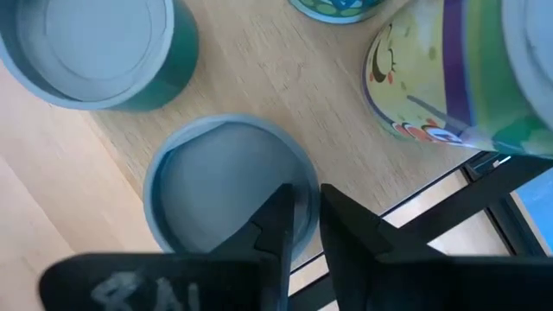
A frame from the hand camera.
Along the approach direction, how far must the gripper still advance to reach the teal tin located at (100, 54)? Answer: About 1.2 centimeters.
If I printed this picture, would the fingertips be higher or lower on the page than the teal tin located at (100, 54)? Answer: In the picture, the fingertips appear lower than the teal tin located at (100, 54).
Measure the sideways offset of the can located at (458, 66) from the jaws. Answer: 3.0 centimeters to the right, roughly.
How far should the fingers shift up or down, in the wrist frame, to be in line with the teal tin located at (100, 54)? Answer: A correction of 5.4 centimeters up.
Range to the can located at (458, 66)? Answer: About 6.2 centimeters.
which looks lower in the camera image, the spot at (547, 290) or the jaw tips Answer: The spot at (547, 290) is lower in the camera image.
